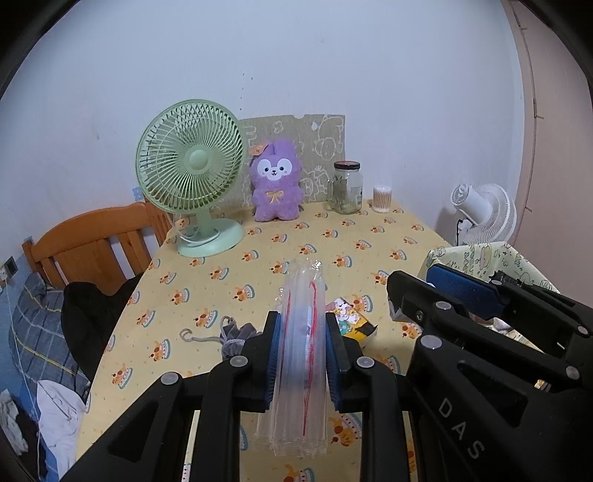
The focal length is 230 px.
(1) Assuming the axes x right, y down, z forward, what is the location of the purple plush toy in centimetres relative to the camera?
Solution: (-5.6, -19.7, 55.8)
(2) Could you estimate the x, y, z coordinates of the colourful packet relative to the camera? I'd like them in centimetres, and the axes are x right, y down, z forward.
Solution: (6.8, 7.5, 27.8)
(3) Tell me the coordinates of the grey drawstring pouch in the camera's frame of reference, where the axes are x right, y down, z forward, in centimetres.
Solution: (-7.2, 8.9, 25.1)
